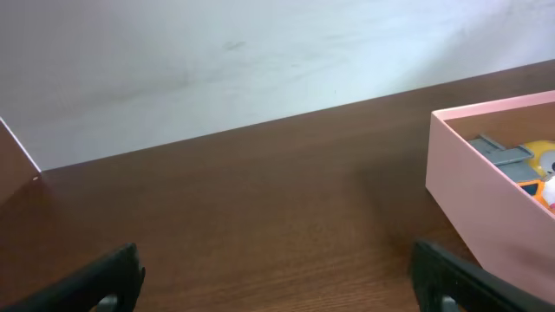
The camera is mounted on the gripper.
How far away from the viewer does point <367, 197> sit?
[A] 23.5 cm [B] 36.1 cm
[B]
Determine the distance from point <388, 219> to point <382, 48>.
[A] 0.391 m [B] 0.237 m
[A]
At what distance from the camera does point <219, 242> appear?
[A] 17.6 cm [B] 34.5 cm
[B]
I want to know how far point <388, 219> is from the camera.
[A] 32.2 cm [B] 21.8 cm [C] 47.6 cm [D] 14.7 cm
[A]
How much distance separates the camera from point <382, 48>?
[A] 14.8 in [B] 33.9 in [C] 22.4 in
[C]
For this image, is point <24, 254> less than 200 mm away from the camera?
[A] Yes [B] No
[B]
